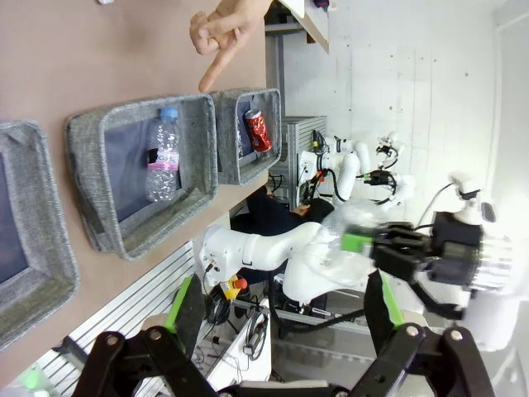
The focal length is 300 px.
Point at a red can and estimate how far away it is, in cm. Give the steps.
Location: (261, 144)
Endpoints: (251, 110), (264, 151)
Size in the image = sqrt((264 - 251)^2 + (151 - 110)^2) = 43 px
Actual size: about 13.2 cm
Distance from the camera = focal length * actual size / size in the image = 300 * 13.2 / 43 = 92.1 cm
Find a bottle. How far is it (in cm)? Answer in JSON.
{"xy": [164, 136], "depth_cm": 50.6}
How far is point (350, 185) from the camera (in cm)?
190.3
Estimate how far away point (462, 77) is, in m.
2.599
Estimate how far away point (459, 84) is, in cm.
264.7
